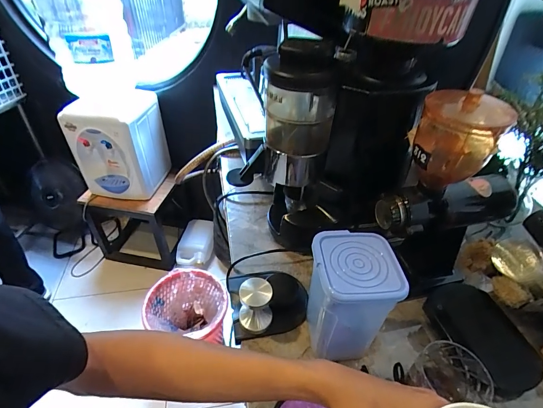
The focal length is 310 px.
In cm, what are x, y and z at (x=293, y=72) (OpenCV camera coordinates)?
(3.1, -18.6, 44.1)

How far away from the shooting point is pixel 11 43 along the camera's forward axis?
4.249 feet

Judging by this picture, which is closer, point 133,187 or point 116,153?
point 116,153

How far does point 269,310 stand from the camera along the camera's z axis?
0.536m

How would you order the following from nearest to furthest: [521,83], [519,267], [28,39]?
[519,267], [521,83], [28,39]

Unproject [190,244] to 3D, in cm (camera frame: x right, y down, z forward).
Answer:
(-45.8, 22.6, 173.4)

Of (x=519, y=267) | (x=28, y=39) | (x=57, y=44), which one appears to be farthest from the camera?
(x=28, y=39)

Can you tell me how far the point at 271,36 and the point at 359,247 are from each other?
534 millimetres

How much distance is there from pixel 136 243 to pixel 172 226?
24.4cm

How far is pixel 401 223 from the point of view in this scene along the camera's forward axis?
48.9 centimetres

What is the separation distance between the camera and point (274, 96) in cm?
46.6

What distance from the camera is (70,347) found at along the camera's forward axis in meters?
0.287

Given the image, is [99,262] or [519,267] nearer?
[519,267]

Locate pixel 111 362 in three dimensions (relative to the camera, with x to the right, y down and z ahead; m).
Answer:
(-0.156, 0.154, 0.298)

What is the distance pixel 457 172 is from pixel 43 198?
1.875 m

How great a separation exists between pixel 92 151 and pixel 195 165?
0.605 metres

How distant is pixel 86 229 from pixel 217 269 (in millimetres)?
849

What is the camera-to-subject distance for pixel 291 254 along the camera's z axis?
651 millimetres

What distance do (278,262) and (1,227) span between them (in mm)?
1329

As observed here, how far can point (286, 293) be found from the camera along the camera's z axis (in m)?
0.539

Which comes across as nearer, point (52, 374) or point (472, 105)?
point (52, 374)

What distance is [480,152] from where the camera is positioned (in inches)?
15.45

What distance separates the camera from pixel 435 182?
0.465 metres
